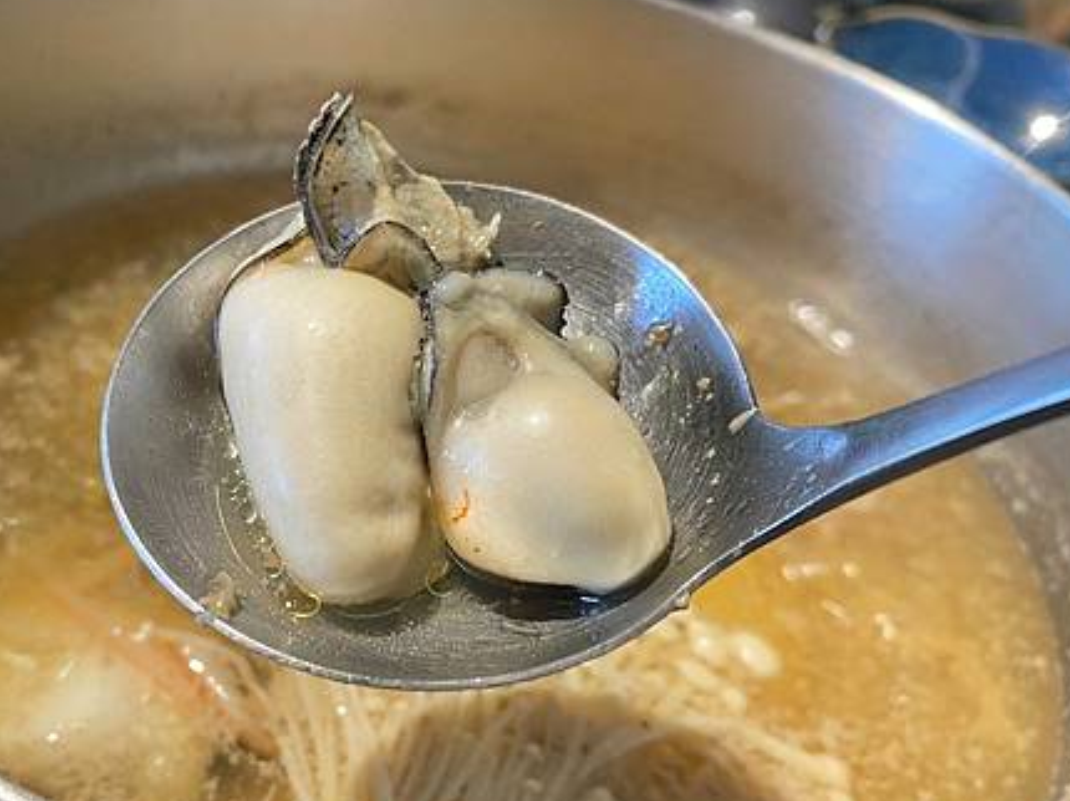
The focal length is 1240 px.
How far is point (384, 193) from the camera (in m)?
0.156
